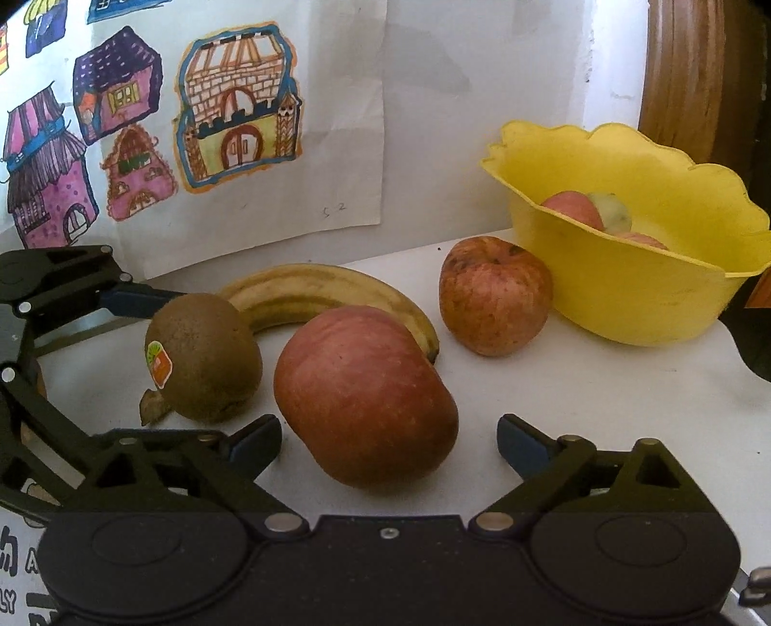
In a 1x2 grid whose cells are indexed by increasing x, which cell contains the yellow bowl at pixel 626,299, column 1 or column 0?
column 1
Which side of the kiwi do I nudge, right or left, so it ends up farther from the middle of the image?
right
